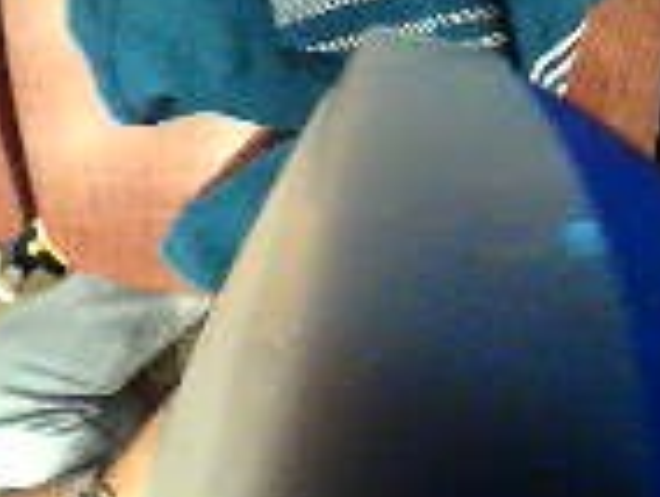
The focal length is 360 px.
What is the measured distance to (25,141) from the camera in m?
0.143

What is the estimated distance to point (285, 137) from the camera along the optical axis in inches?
5.74

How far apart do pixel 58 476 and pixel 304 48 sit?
412 mm

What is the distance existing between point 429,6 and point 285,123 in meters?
0.063

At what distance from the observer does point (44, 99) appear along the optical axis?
0.423 feet

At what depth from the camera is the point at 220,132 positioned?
6.00 inches

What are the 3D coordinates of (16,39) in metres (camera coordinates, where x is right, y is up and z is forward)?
(-0.141, 0.099, 0.107)

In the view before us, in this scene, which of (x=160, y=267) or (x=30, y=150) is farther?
(x=160, y=267)

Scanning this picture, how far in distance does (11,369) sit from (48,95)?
11.68 inches

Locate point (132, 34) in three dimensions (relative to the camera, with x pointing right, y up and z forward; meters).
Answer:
(-0.060, 0.070, 0.091)

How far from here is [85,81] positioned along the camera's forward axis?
0.417ft

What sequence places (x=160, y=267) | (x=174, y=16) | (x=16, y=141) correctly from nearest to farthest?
(x=174, y=16) → (x=16, y=141) → (x=160, y=267)

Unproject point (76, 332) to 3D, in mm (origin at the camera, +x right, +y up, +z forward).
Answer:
(-266, -99, 322)

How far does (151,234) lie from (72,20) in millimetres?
127

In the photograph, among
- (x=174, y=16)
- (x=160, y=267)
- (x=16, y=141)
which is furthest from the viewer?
(x=160, y=267)

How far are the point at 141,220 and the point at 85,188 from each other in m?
0.037

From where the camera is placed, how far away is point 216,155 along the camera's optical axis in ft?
0.525

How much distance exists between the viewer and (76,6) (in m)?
0.081

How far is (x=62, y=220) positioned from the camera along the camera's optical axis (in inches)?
7.05

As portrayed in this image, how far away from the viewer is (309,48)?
10.5 cm

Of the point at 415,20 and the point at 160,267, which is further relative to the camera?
the point at 160,267

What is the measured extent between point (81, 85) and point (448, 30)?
0.153 m

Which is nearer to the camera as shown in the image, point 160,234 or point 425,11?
point 425,11
